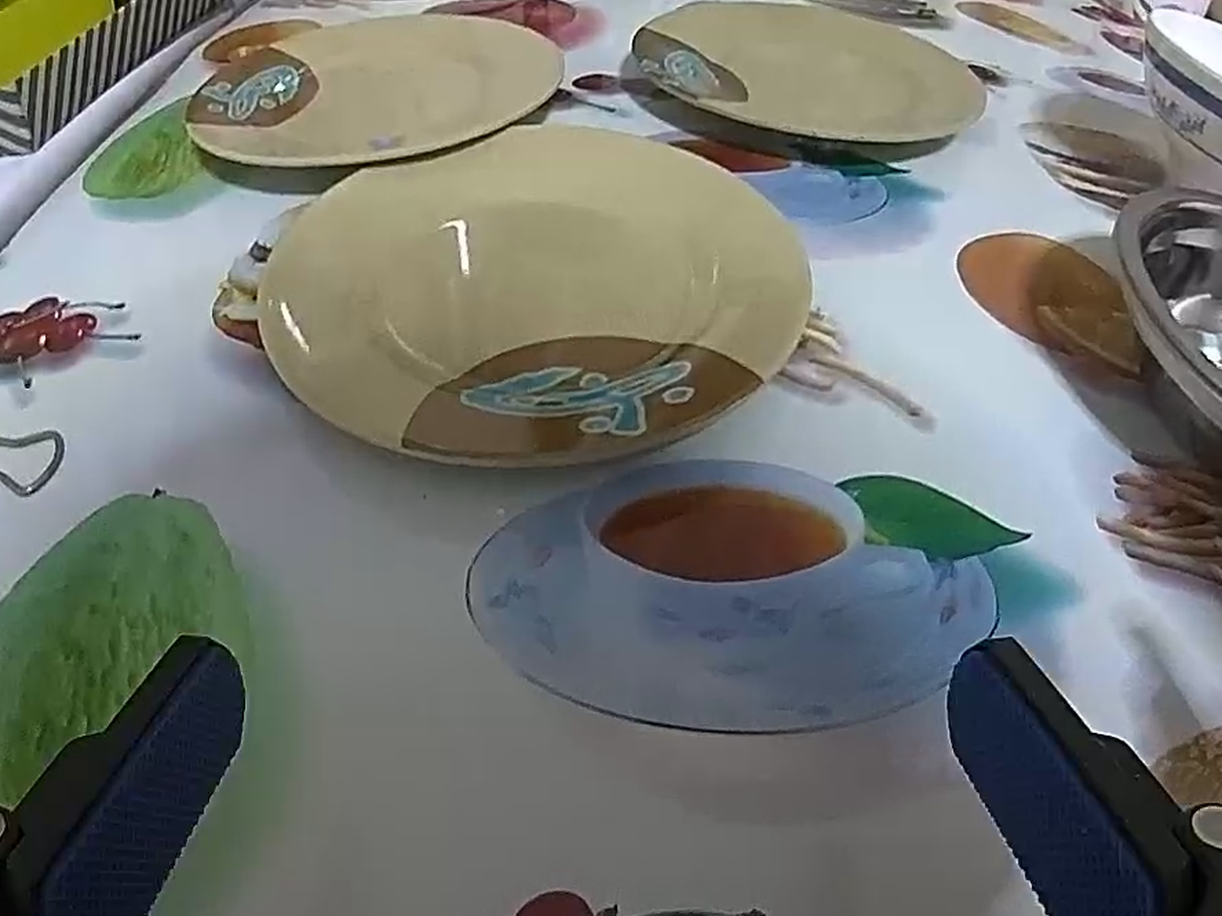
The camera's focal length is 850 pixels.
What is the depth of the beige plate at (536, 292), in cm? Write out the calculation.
Physical size ≈ 14.8 cm
Opposite edges: (259, 295), (810, 295)
Size in pixels = 810 − 259 = 551 px
Depth = focal length × physical size ÷ size in pixels = 850 × 14.8 ÷ 551 = 22.8 cm
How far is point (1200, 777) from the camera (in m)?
0.128
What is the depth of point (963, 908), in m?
0.118
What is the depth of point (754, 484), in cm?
18.8
